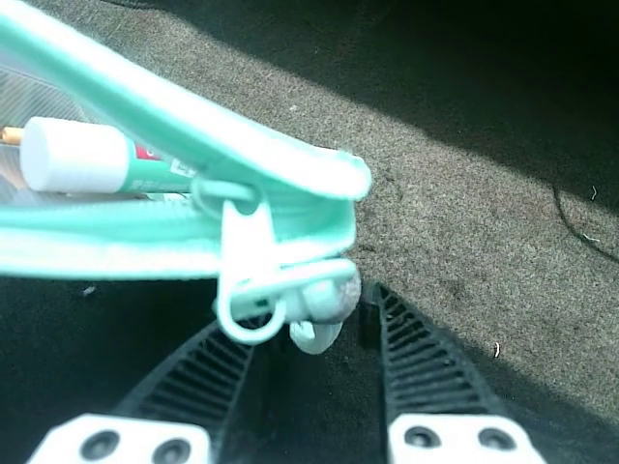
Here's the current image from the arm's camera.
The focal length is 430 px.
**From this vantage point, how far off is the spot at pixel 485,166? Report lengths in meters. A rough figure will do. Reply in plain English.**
Along the camera's viewing axis, the spot at pixel 485,166 is 0.26m out.

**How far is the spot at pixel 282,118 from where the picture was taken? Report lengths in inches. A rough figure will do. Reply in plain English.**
The spot at pixel 282,118 sits 11in from the camera.

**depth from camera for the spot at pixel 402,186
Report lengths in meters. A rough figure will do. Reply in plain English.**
Looking through the camera, the spot at pixel 402,186 is about 0.26m away.

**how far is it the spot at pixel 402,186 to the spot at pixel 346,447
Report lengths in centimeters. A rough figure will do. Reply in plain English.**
A straight line from the spot at pixel 402,186 to the spot at pixel 346,447 would be 15cm long.

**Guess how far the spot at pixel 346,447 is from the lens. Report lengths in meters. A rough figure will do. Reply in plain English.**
The estimated depth of the spot at pixel 346,447 from the camera is 0.22m.

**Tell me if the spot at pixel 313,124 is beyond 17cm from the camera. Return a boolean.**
True

